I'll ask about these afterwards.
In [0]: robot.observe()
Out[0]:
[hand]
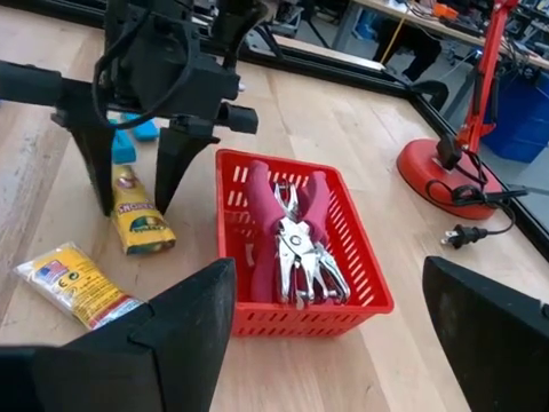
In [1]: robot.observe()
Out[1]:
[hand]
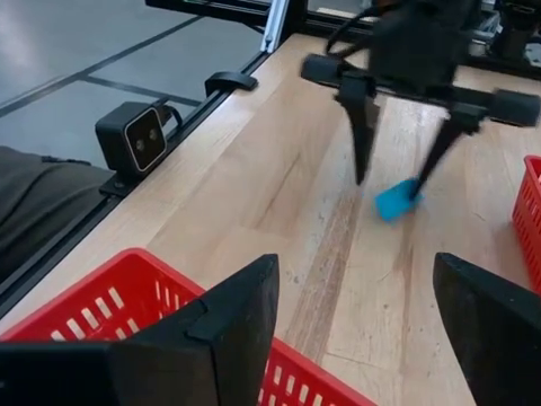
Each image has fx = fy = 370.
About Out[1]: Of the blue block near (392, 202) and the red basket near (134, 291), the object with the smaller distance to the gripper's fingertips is the red basket.
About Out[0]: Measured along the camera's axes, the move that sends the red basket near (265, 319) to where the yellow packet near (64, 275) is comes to 12.1 cm left, 2.8 cm up and 0.5 cm back.
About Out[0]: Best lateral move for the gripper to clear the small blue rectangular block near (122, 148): right.
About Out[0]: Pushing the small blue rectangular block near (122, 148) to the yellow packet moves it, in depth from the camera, closer
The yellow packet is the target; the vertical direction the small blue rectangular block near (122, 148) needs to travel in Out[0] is down.
